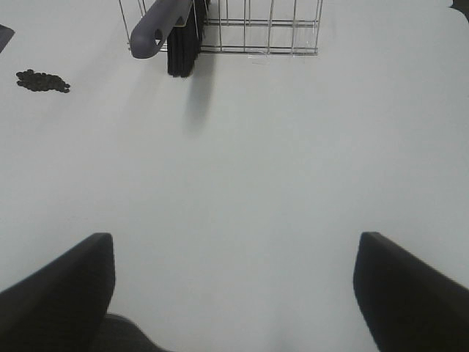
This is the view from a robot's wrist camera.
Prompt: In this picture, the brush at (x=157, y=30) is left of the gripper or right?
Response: left

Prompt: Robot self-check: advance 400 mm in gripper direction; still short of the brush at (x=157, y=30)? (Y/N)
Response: N.

